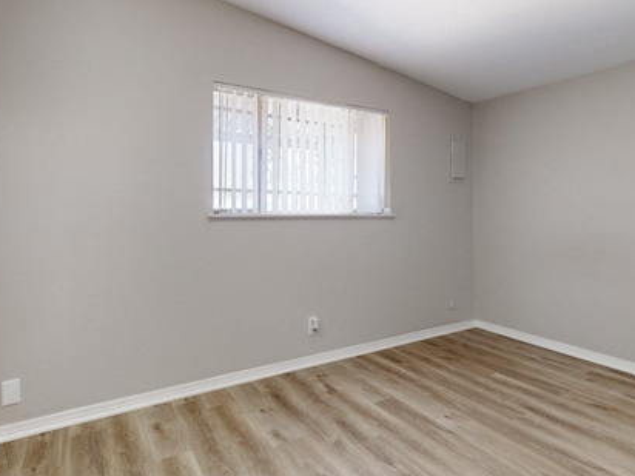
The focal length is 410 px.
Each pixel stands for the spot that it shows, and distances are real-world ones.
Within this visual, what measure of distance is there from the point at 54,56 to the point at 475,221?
3678mm

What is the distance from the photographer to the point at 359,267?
348 centimetres

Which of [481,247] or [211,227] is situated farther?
[481,247]

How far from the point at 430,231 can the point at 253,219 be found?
1775 mm

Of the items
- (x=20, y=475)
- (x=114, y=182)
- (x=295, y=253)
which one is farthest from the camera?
(x=295, y=253)

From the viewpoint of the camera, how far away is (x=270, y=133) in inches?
120

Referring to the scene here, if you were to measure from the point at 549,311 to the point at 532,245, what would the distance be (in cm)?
59

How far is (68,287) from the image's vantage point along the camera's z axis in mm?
2453

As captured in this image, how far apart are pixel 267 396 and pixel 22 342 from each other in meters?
1.39

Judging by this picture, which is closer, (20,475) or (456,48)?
(20,475)

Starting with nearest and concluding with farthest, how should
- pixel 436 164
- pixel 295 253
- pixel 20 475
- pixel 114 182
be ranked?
pixel 20 475, pixel 114 182, pixel 295 253, pixel 436 164

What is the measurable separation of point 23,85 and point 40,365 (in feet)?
4.95

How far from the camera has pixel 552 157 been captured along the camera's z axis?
3.39 metres

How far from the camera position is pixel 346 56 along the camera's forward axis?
3290 mm

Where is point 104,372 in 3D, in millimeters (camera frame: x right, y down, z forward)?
(-1230, 766, 2576)

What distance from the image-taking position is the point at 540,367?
311cm

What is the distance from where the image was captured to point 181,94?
8.78 feet

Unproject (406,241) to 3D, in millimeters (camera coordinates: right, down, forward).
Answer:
(820, 17, 3724)

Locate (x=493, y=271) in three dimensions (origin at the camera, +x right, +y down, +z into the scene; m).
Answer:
(1.75, 0.32, 3.99)

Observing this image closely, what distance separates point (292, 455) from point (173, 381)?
104cm

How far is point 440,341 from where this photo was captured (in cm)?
379

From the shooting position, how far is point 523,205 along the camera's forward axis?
3.67m
